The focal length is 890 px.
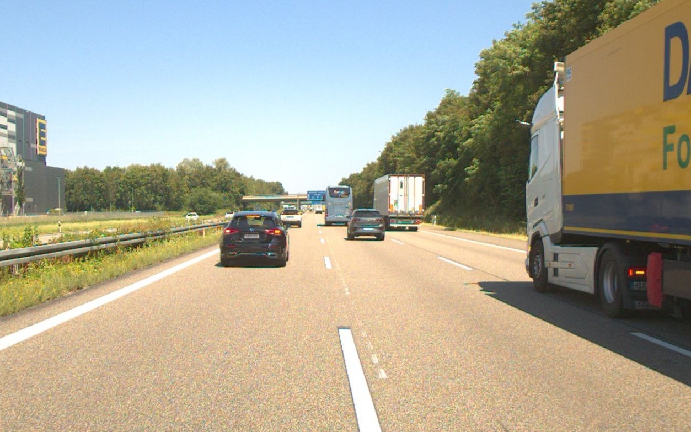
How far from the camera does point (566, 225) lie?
15597 mm

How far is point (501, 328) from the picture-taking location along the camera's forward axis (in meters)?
11.7

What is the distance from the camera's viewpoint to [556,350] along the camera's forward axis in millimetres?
9872

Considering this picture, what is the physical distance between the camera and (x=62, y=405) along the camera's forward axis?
22.4ft

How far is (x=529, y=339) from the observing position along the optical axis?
1066cm

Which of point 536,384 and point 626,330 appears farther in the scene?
point 626,330

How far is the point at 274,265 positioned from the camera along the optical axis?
2434 centimetres

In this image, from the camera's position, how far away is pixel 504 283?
18650 millimetres

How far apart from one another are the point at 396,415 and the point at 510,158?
6328 cm

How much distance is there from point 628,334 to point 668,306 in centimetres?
73

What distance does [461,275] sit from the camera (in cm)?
2055

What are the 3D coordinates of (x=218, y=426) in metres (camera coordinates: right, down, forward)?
(-0.90, 1.42, 6.30)

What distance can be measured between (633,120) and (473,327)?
3527 mm

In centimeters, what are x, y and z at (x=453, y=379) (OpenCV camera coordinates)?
(97, 140, 804)

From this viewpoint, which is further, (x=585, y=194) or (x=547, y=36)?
(x=547, y=36)

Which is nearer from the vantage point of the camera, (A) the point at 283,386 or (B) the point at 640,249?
(A) the point at 283,386

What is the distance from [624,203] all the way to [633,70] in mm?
1738

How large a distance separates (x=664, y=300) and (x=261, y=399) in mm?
6435

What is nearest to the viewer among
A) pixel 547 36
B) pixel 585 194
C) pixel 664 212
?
pixel 664 212

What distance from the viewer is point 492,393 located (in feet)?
24.7

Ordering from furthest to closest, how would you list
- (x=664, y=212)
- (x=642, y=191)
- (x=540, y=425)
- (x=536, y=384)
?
(x=642, y=191) → (x=664, y=212) → (x=536, y=384) → (x=540, y=425)

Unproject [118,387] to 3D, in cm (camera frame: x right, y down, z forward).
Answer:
(-193, 139, 756)

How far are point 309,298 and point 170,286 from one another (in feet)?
11.5
